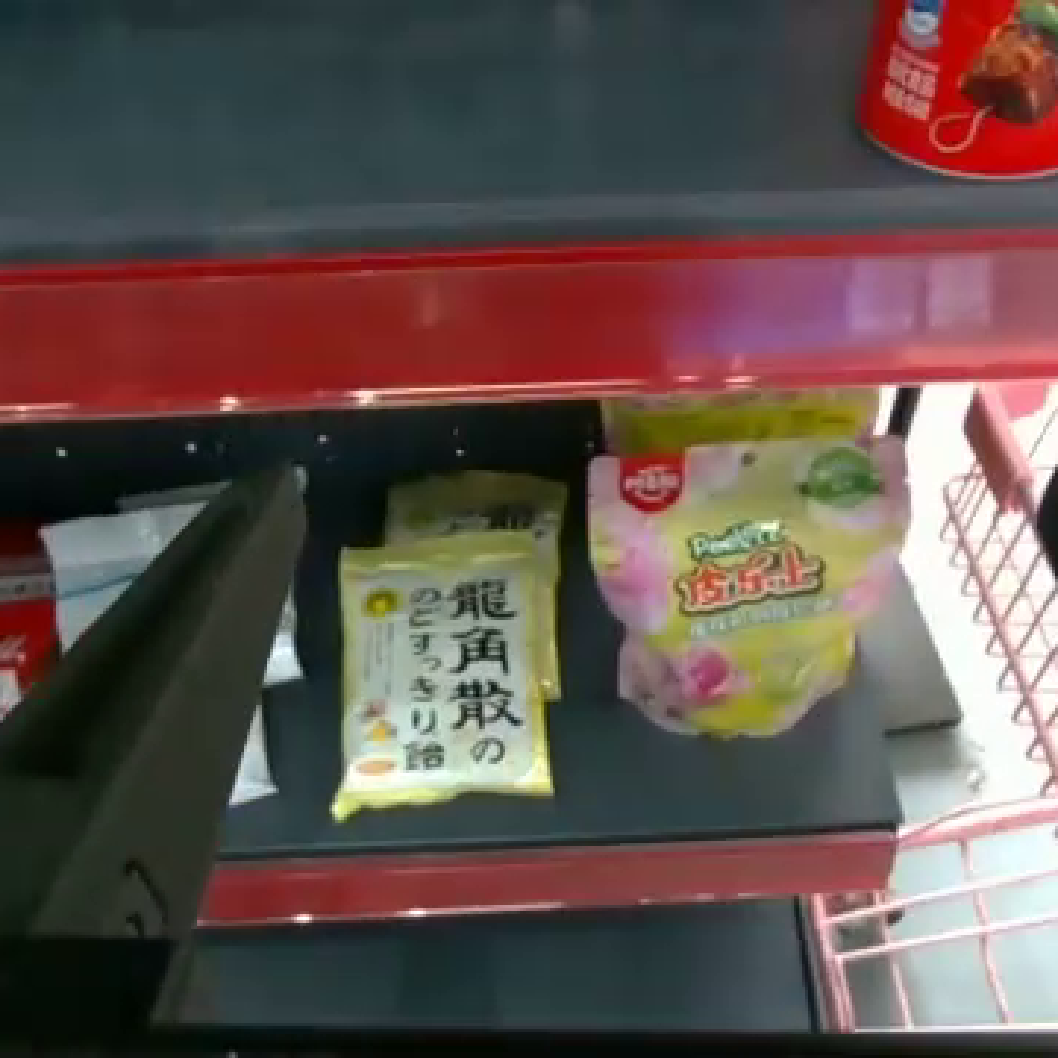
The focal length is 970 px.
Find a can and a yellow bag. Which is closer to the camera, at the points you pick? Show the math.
Can: at (991, 72), depth: about 23.2 cm
Yellow bag: at (442, 703), depth: about 59.7 cm
Depths: 23.2 < 59.7
Closer: can
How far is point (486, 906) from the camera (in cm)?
58.2
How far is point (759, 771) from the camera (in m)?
0.59
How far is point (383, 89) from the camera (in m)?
0.29
